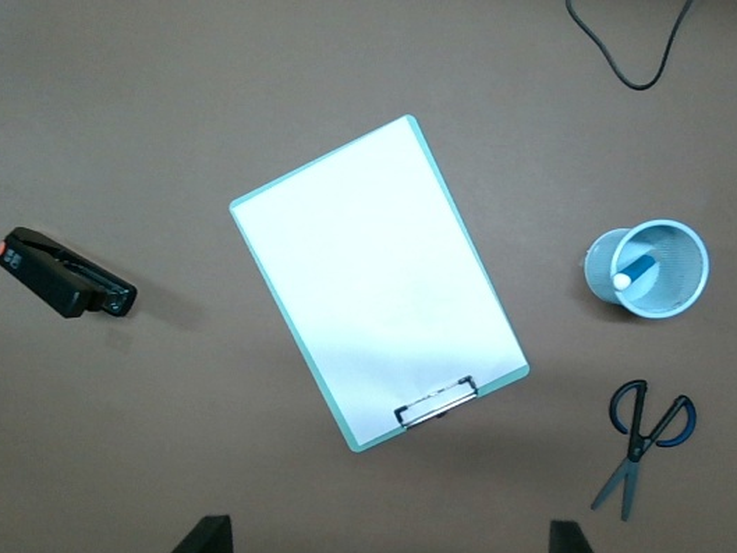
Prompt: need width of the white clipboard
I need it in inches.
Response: About 8.6 in.

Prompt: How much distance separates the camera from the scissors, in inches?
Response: About 23.8 in.

